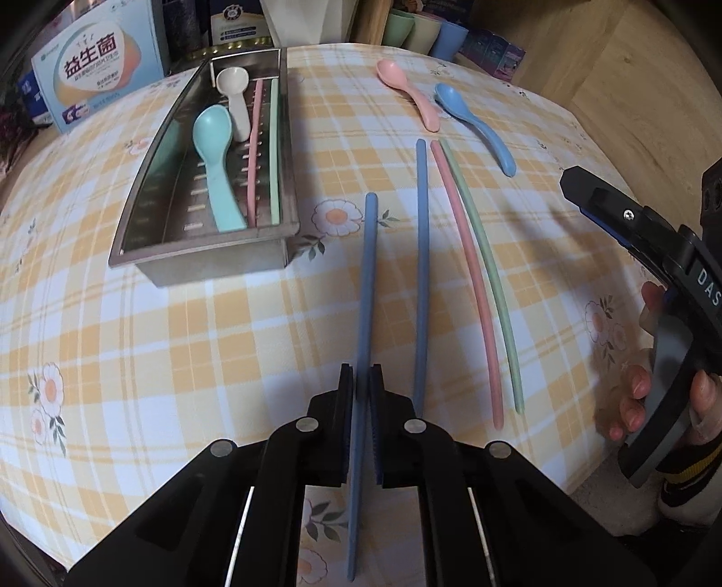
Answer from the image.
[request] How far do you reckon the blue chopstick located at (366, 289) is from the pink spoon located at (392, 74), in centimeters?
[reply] Around 28.4cm
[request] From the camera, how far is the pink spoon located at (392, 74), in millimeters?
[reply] Around 248mm
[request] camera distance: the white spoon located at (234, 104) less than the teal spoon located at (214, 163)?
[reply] Nope
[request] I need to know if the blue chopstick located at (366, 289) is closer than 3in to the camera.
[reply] Nope
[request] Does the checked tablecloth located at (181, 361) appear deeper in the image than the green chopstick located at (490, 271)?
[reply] Nope
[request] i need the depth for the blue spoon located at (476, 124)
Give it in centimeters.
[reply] Around 22.5cm
